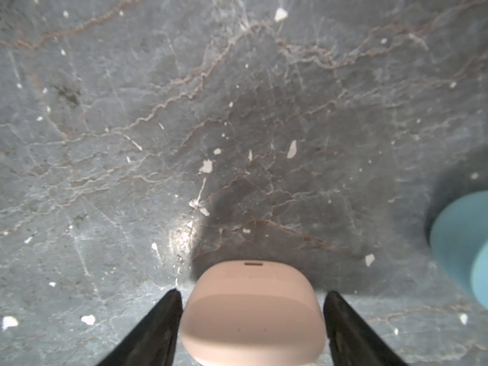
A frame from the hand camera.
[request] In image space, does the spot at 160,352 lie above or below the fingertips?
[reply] Below.
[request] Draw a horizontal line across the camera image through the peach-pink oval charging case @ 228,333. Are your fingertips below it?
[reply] No.
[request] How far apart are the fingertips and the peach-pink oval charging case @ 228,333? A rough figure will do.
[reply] 2 cm.
